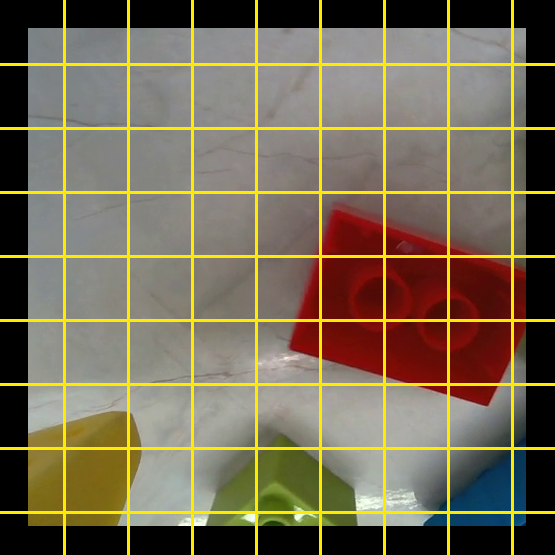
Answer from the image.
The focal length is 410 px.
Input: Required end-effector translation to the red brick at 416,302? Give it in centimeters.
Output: 1.8 cm right, 2.8 cm up and 1.1 cm forward to get there.
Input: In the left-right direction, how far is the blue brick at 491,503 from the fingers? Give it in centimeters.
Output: My estimate is 4.4 cm right.
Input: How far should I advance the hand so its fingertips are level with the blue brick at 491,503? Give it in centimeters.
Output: Still 0.6 cm.
